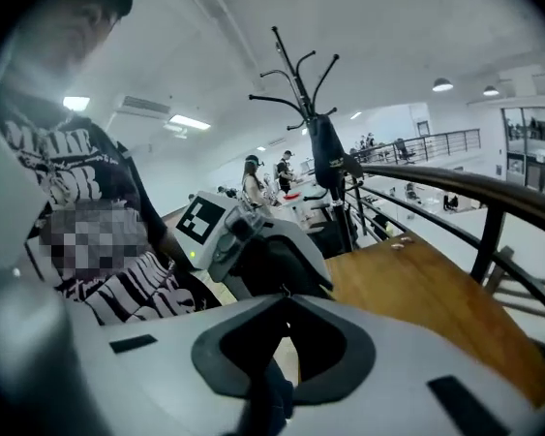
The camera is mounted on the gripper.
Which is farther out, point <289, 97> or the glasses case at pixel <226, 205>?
not visible
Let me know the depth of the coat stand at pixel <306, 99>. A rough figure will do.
approx. 485 millimeters
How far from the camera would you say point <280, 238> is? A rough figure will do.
approx. 165 millimeters
